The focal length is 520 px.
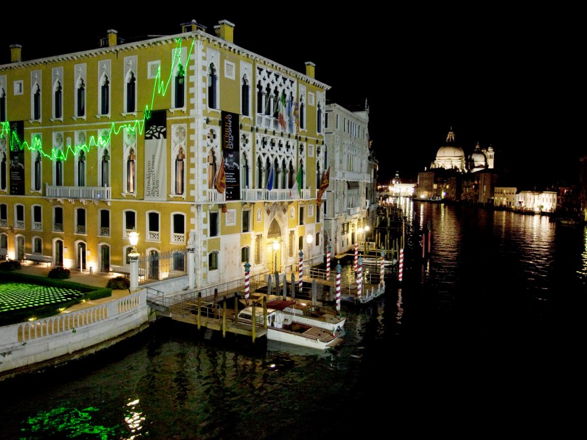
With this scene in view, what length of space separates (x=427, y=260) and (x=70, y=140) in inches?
1239

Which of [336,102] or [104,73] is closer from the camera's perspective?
[104,73]

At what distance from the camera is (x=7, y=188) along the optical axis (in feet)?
108

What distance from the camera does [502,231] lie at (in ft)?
254

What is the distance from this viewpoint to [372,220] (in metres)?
68.8

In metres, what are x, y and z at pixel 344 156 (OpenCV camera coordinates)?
(4.69, -5.85, 47.85)

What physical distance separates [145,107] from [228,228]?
25.8ft

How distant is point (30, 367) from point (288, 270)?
777 inches

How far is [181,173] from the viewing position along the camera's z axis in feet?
88.0

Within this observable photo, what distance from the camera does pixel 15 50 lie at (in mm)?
32572

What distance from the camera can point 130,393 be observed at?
17087 mm

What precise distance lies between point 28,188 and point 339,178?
971 inches

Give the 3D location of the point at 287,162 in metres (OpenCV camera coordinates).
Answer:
(-0.43, -3.81, 34.65)

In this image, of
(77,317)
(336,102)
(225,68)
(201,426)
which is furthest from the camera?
(336,102)

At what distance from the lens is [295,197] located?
115ft

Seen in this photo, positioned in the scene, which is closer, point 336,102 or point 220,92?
point 220,92

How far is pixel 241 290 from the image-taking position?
2928cm

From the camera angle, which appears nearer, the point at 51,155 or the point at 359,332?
the point at 359,332

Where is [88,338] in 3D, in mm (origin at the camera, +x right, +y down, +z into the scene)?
(-7864, 4538, 19742)

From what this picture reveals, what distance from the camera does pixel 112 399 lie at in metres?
16.6

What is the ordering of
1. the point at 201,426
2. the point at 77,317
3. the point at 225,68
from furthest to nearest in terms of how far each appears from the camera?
the point at 225,68
the point at 77,317
the point at 201,426

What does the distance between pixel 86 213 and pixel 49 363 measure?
13.4 m

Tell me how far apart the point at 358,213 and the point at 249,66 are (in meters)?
26.1
